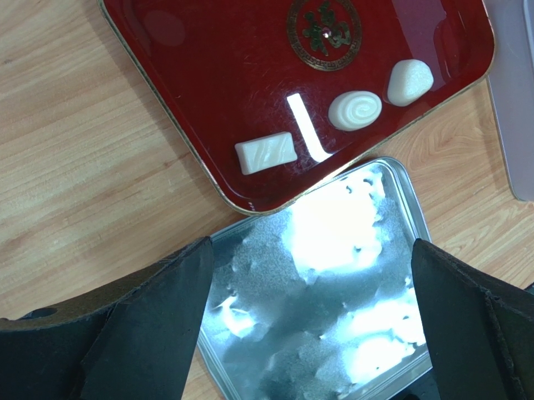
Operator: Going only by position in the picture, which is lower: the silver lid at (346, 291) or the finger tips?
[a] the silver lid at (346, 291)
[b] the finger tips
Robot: [a] the silver lid at (346, 291)
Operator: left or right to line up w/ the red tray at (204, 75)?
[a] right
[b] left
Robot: [b] left
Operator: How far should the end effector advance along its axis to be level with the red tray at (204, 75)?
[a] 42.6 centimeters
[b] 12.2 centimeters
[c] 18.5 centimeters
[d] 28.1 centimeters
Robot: [b] 12.2 centimeters
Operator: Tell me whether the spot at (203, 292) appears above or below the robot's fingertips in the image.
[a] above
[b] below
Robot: [b] below
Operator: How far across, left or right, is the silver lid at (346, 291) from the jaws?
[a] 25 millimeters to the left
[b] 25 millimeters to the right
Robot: [b] 25 millimeters to the right
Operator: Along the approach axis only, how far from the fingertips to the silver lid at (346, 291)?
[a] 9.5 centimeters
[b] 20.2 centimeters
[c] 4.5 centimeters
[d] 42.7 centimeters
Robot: [c] 4.5 centimeters
